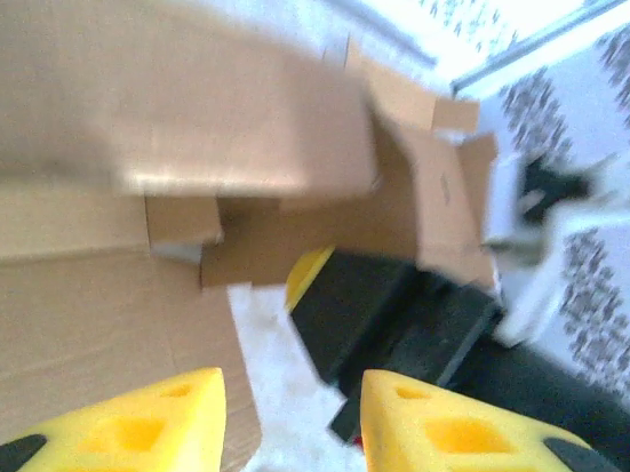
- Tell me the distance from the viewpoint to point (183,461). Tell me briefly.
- Point (183,461) lies at roughly 0.063 metres from the camera.
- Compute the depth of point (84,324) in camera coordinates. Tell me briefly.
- From where the picture was taken, point (84,324) is about 0.226 metres away.
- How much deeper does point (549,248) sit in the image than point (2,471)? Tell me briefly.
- With point (2,471) set to zero depth, point (549,248) sits at 0.112 metres.
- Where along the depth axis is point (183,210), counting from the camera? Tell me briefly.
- Point (183,210) sits 0.257 metres from the camera.
